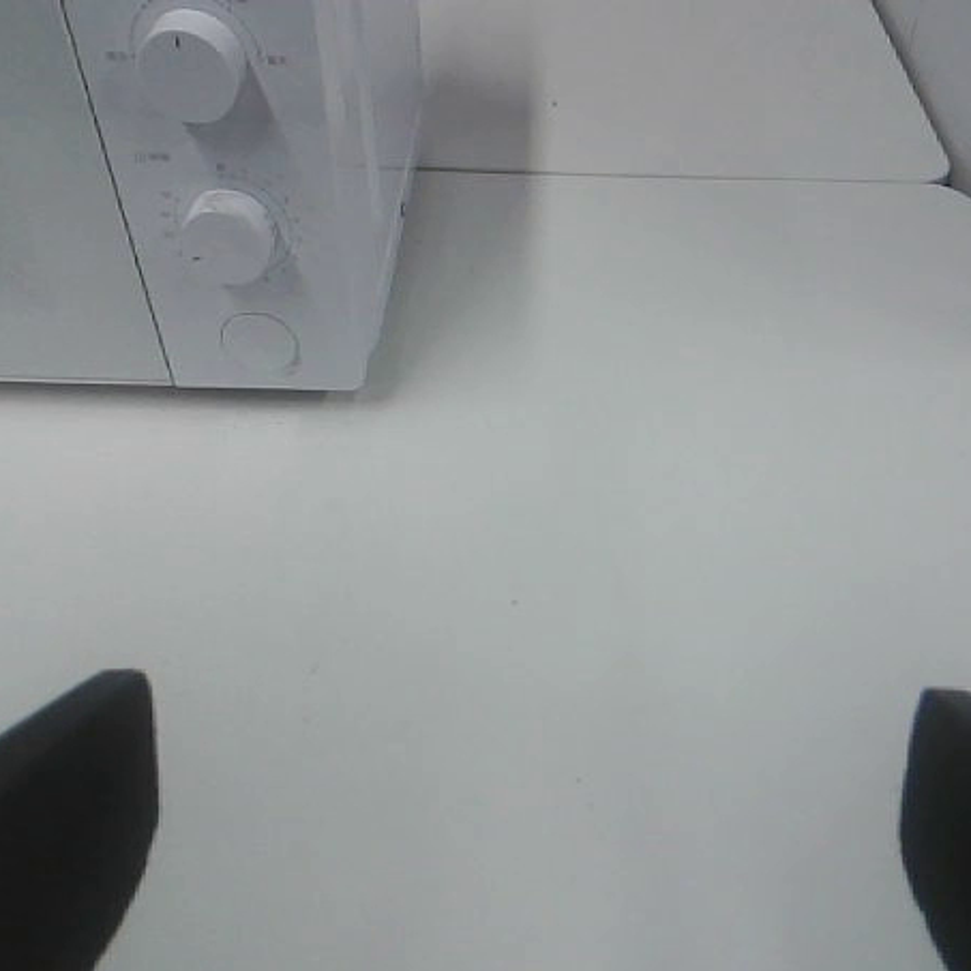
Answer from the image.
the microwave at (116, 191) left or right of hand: left
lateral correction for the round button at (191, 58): left
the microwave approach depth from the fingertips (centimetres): 36.8
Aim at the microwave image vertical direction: up
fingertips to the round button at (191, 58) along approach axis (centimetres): 32.2
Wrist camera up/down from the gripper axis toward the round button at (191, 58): up
